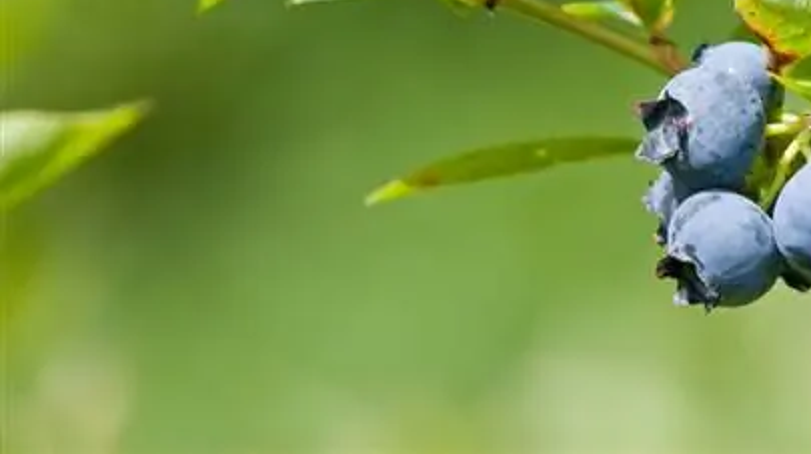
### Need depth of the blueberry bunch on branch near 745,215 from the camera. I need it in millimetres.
305

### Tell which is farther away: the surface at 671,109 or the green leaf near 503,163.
green leaf near 503,163

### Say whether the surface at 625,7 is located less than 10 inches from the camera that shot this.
no

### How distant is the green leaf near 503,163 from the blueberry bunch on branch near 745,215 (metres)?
0.066

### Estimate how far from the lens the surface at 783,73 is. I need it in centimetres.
31.1

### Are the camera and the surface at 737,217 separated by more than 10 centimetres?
yes

